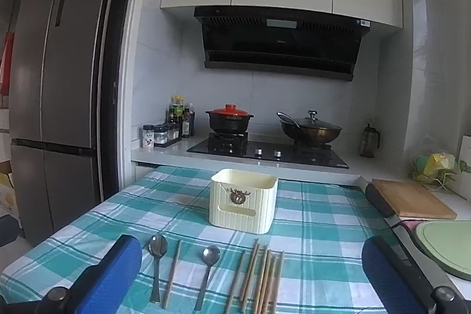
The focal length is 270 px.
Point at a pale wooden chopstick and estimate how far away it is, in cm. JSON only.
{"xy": [232, 293], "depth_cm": 43.0}
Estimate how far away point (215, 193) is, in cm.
66.5
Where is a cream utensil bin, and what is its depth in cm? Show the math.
Position in the image: (242, 198)
Endpoints: (210, 196), (274, 205)
Size in the image = sqrt((274 - 210)^2 + (205 - 196)^2) = 65 px
True size: about 16.4 cm
Distance = focal length * true size / size in the image = 270 * 16.4 / 65 = 68.1 cm
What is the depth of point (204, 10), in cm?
118.1
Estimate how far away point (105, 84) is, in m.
1.027
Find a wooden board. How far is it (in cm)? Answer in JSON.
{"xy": [408, 198], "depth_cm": 74.2}
